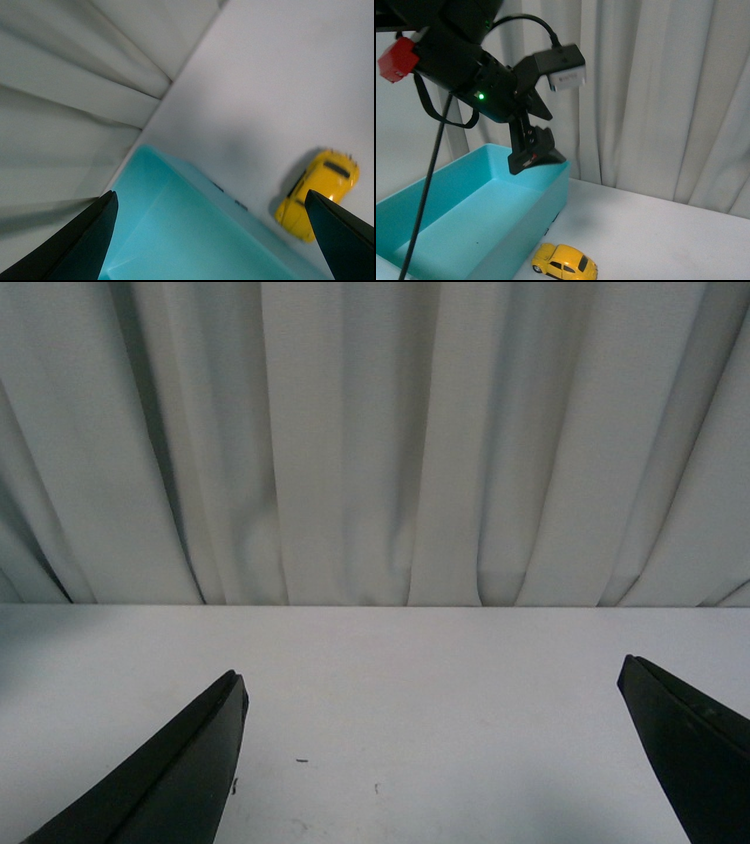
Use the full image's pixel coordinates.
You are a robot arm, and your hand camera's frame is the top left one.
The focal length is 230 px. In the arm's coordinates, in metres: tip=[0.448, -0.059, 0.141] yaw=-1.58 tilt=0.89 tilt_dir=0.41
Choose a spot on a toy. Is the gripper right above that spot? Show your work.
Toy: pixel (327, 178)
Going straight down, the gripper lands at: (267, 203)
Gap right in the image: about 0.065 m
Gap up in the image: about 0.025 m
Image right, in the arm's axes = (cos(yaw), sin(yaw)) = (cos(-1.58), sin(-1.58)) = (-0.009, -1.000)
Image up, in the arm's axes = (-sin(yaw), cos(yaw)) = (1.000, -0.009)
Move = gap right * image right + gap up * image up = 0.065 * (-0.009, -1.000) + 0.025 * (1.000, -0.009) = (0.024, -0.065) m
New position = tip + move = (0.448, -0.059) + (0.024, -0.065) = (0.472, -0.124) m
Distance to move = sqrt(0.024^2 + (-0.065)^2) = 0.069 m
Lined up (within 0.02 m)? 0.069 >= 0.02, so no
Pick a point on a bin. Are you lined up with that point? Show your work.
Bin: pixel (187, 233)
Going straight down, the gripper lands at: (267, 203)
Gap right in the image: about -0.109 m
Gap up in the image: about -0.042 m
Image right, in the arm's axes = (cos(yaw), sin(yaw)) = (cos(-1.58), sin(-1.58)) = (-0.009, -1.000)
Image up, in the arm's axes = (-sin(yaw), cos(yaw)) = (1.000, -0.009)
Move = gap right * image right + gap up * image up = -0.109 * (-0.009, -1.000) + (-0.042) * (1.000, -0.009) = (-0.041, 0.109) m
New position = tip + move = (0.448, -0.059) + (-0.041, 0.109) = (0.407, 0.050) m
Distance to move = sqrt((-0.041)^2 + 0.109^2) = 0.116 m
Lined up (within 0.02 m)? 0.116 >= 0.02, so no
